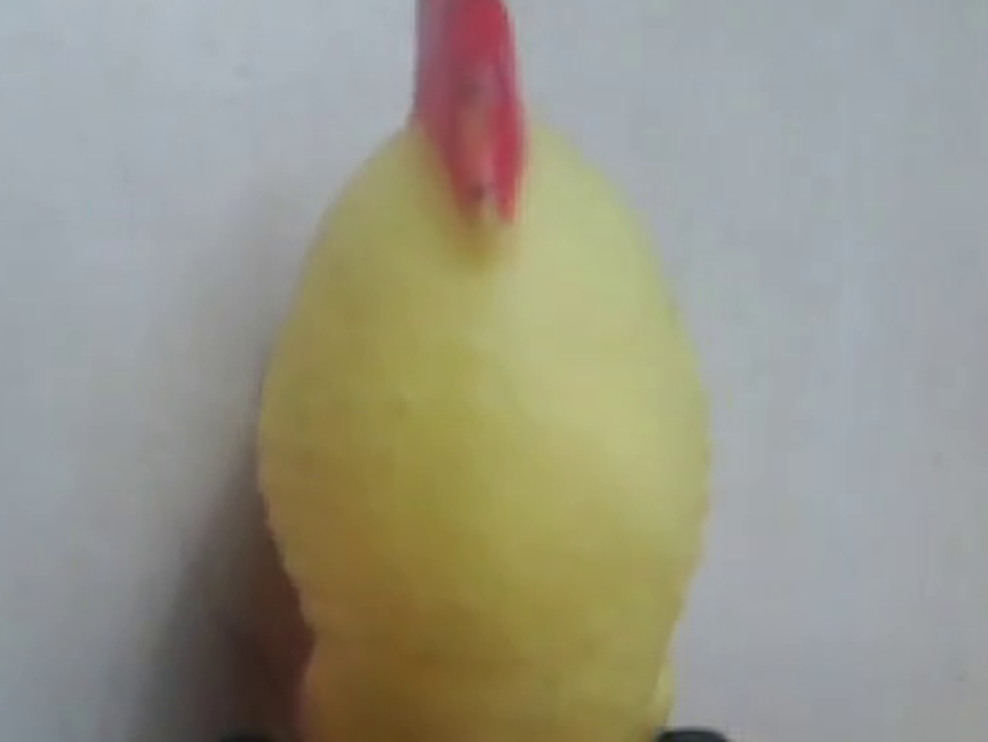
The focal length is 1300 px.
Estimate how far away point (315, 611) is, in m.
0.103
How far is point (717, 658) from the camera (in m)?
0.163
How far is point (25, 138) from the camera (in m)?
0.131
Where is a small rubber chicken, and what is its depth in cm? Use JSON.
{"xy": [482, 442], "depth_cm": 9.1}
